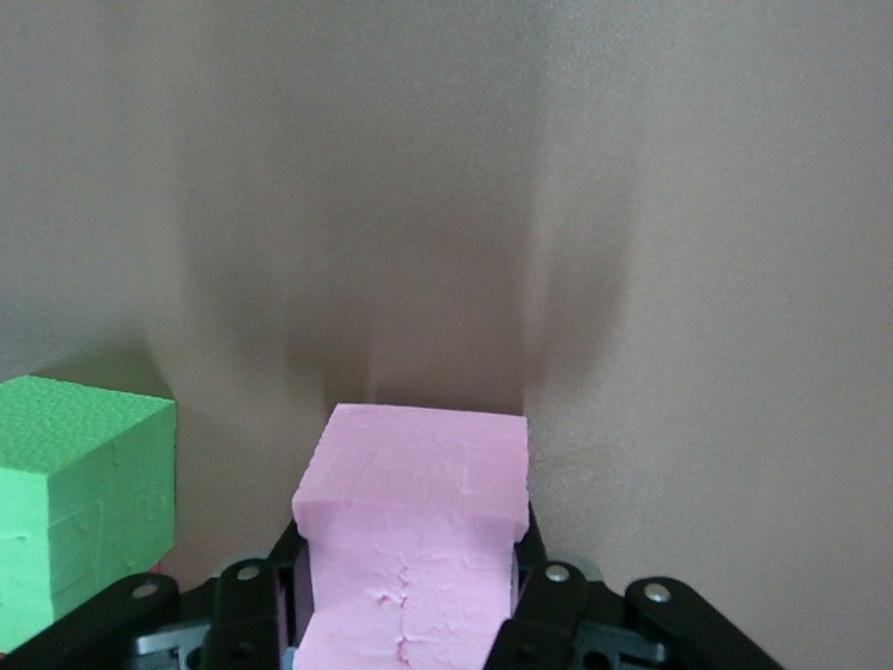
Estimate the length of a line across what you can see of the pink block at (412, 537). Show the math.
Actual size: about 5.4 cm
Edge pixels: (304, 537), (521, 537)
Size in the image = 521 - 304 = 217 px
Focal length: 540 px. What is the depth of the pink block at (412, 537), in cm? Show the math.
Distance = focal length * actual size / size in the image = 540 * 5.4 / 217 = 13.4 cm
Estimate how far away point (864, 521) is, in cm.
18.4
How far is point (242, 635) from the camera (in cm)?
8.8
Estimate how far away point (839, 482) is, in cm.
18.2
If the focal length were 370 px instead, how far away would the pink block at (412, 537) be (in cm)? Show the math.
Distance = focal length * actual size / size in the image = 370 * 5.4 / 217 = 9.2 cm
